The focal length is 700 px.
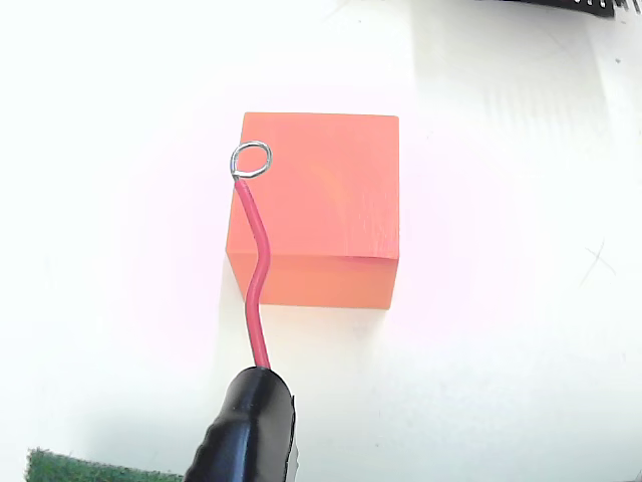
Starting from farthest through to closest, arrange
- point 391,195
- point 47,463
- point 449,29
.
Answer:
point 449,29
point 391,195
point 47,463

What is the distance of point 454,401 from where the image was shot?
0.235m

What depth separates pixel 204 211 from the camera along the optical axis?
270 millimetres

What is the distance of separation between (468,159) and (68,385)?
0.601 ft

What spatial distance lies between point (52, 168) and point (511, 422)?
0.714ft

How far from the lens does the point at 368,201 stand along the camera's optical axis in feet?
0.703

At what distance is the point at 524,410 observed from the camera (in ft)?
0.762

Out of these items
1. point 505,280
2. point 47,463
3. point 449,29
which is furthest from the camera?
point 449,29

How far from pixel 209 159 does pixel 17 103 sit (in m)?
0.112

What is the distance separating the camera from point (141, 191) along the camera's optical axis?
275 mm

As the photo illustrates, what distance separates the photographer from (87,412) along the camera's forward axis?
23.4 cm

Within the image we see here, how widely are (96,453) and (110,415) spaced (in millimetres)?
16

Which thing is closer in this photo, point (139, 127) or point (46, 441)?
point (46, 441)

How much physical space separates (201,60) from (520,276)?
17.1 cm

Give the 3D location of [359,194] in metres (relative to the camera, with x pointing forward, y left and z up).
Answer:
(0.215, -0.006, 0.015)

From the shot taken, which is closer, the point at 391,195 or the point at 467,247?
the point at 391,195

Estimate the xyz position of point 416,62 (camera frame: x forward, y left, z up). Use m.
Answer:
(0.301, -0.034, 0.081)

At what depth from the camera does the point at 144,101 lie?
0.969ft

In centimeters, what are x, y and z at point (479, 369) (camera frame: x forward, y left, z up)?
(24.0, -5.0, -4.5)

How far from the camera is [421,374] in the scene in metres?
0.240

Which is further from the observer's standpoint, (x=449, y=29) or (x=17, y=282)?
(x=449, y=29)

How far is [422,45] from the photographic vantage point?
0.305 m

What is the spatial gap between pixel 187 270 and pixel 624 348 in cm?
17.0
